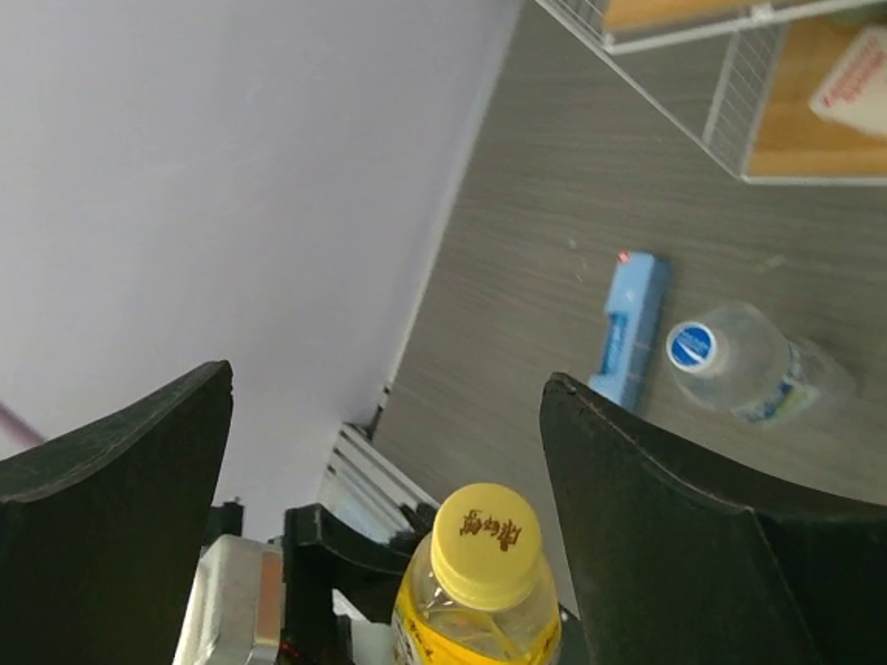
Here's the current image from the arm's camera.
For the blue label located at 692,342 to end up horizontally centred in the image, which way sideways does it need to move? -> left
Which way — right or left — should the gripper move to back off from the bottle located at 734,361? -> left
